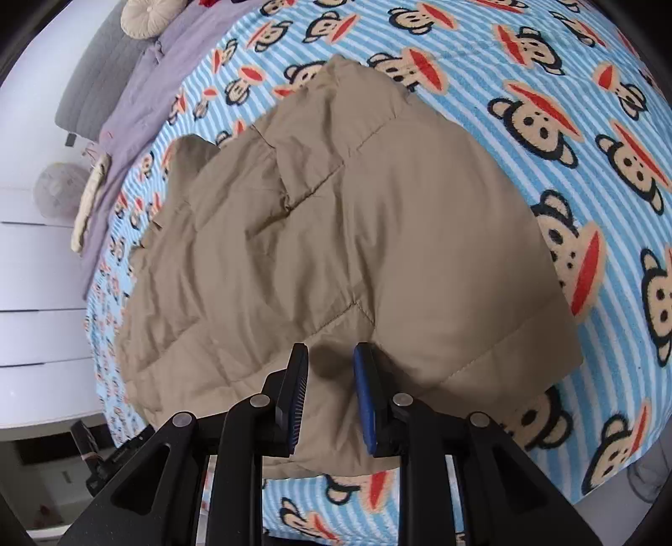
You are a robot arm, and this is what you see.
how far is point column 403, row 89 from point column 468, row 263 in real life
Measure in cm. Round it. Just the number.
12

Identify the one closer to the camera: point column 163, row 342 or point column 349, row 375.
point column 349, row 375

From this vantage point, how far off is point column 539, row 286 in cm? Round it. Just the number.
9

